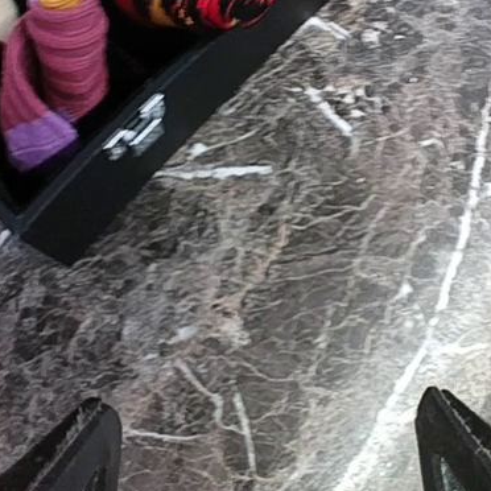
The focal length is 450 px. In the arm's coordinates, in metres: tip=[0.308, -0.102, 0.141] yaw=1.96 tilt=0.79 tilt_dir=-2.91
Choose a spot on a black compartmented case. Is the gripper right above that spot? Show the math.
Black compartmented case: at (172, 77)
Spot straight below the gripper: (228, 381)
Offset right in the picture ~ -0.030 m
Offset up in the picture ~ 0.120 m
Picture right, in the arm's axes = (cos(yaw), sin(yaw)) = (cos(1.96), sin(1.96)) = (-0.379, 0.925)
Picture up, in the arm's axes = (-sin(yaw), cos(yaw)) = (-0.925, -0.379)
Move = offset right * picture right + offset up * picture up = -0.030 * (-0.379, 0.925) + 0.120 * (-0.925, -0.379) = (-0.100, -0.073) m
New position = tip + move = (0.308, -0.102) + (-0.100, -0.073) = (0.208, -0.175) m
Length of the move = sqrt((-0.100)**2 + (-0.073)**2) = 0.124 m
Lined up (within 0.02 m)? 0.124 >= 0.02, so no
